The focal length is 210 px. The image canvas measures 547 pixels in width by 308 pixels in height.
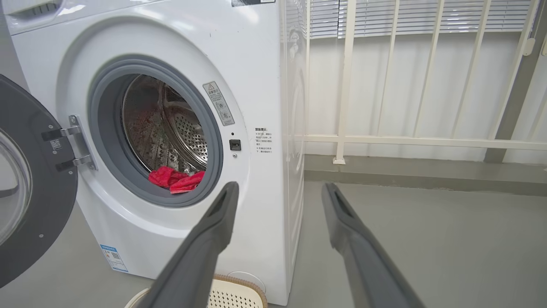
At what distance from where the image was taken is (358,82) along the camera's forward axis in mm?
1152

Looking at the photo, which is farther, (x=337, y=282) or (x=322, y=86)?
(x=322, y=86)

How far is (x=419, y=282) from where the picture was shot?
1.919ft

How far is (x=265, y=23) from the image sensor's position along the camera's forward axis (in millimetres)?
296

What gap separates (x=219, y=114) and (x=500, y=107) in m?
1.46

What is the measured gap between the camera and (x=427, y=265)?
2.099ft

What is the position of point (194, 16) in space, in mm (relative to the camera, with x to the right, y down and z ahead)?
(-118, -212, 314)

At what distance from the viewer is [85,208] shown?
0.55 metres

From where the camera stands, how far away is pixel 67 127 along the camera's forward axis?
1.532 ft

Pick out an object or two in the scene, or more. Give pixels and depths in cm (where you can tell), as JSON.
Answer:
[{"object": "open door", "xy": [25, 192]}, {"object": "white railing", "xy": [427, 140], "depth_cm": 110.4}]

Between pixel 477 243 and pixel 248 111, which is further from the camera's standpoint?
pixel 477 243

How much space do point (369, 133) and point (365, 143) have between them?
81mm

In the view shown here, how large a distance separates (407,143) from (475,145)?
0.36m

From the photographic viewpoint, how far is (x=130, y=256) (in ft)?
1.91

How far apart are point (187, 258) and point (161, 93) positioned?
0.76 metres

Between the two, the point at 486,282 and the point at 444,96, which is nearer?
the point at 486,282

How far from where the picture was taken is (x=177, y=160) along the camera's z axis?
76.3 cm

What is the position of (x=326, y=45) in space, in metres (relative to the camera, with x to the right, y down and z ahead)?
(0.297, -0.585, 1.110)
